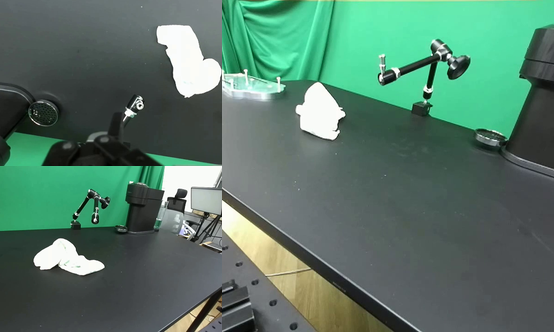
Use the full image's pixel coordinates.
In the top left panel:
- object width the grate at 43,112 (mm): 90
